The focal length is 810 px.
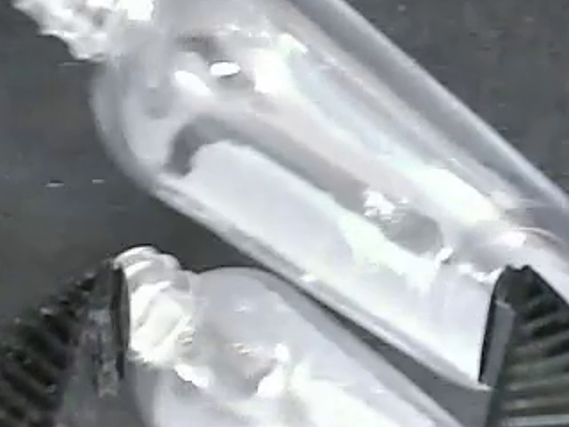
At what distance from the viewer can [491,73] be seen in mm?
174

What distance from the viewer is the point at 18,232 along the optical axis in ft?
0.544

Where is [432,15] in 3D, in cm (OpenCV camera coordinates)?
(2.9, -3.9, 16.1)

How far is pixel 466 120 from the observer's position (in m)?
0.177

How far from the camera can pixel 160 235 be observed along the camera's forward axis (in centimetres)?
17.6

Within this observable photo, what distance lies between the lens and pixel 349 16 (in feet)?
0.501

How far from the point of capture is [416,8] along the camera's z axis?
159mm

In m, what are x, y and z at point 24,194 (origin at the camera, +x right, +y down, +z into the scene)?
(-0.053, -0.004, 0.160)

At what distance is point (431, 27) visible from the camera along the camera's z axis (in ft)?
0.532

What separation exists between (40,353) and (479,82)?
0.110 m

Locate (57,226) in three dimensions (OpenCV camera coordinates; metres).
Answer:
(-0.048, 0.003, 0.168)

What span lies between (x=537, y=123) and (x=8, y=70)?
0.379 feet

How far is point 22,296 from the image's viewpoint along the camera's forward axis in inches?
6.98

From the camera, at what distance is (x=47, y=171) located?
6.23 inches
